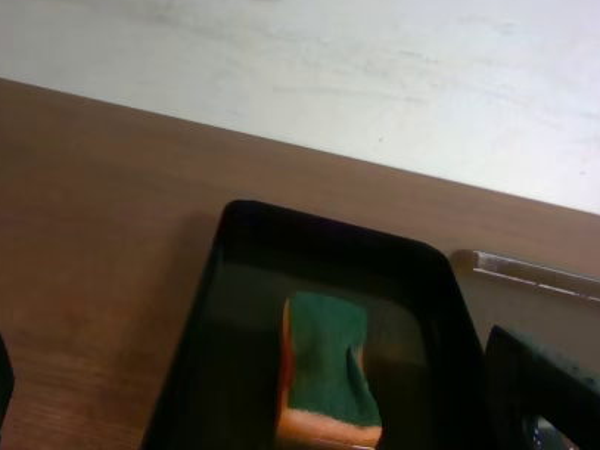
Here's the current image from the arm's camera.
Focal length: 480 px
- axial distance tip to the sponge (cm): 10
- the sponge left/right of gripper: right
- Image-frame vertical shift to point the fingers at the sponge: down
